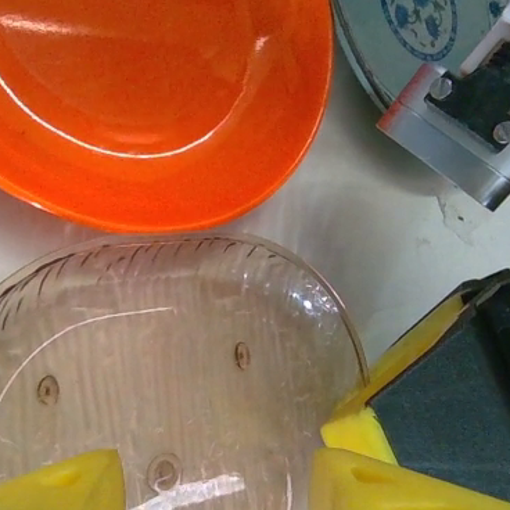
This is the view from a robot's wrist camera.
Q: Q: how far are the fingertips from the blue-white patterned plate at pixel <420, 3>? A rough figure will do.
A: 24 cm
Q: Align with the orange plate at pixel <137, 86>: left or right?
A: left
Q: By how much should the gripper move forward to bring its tips level with the orange plate at pixel <137, 86>? A rough figure will do.
A: 10 cm
